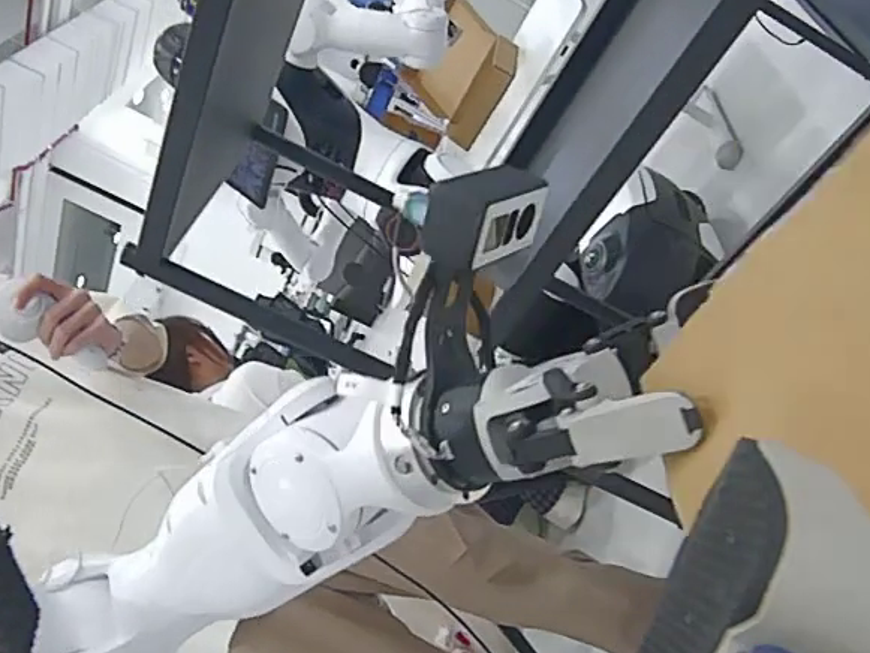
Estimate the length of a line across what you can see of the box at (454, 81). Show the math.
Actual size ≈ 20.1 cm
Edge pixels: (435, 109), (491, 30)
Size in pixels = √((491 - 435)² + (109 - 30)²) = 97 px
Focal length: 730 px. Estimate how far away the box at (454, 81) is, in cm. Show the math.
Depth = focal length · actual size / size in pixels = 730 · 20.1 / 97 = 151.3 cm
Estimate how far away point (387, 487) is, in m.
0.394
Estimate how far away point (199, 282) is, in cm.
68.7
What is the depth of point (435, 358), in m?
0.351
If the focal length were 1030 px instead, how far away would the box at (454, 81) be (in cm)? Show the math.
Depth = focal length · actual size / size in pixels = 1030 · 20.1 / 97 = 213.4 cm
